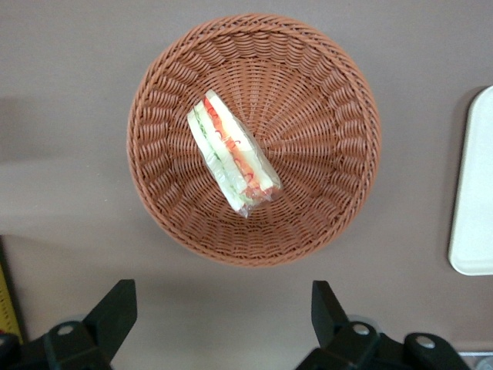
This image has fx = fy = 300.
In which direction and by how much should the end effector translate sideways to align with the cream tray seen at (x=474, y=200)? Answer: 0.33 m to the right to line up with the cream tray seen at (x=474, y=200).
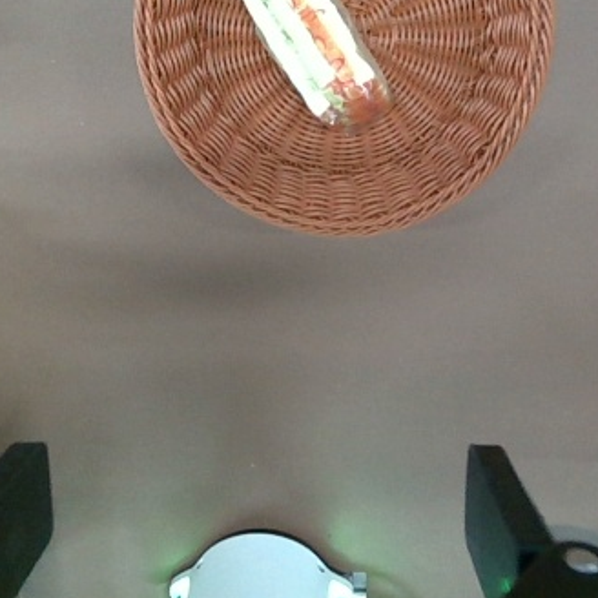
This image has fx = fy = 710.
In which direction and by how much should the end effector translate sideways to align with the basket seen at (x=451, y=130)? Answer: 0.12 m to the right to line up with the basket seen at (x=451, y=130).
